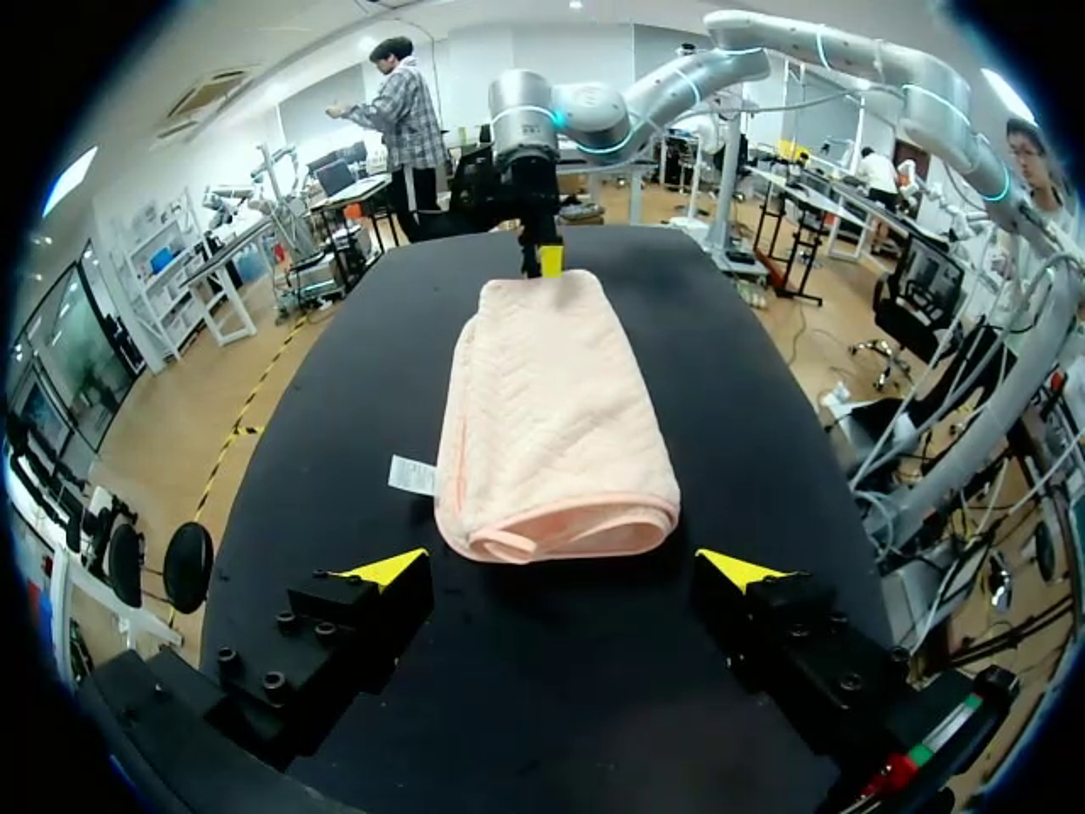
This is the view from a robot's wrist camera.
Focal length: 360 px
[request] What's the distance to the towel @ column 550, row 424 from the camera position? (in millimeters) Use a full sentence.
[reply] The towel @ column 550, row 424 has a depth from the camera of 281 millimeters.
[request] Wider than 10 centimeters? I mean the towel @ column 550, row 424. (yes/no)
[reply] Yes.
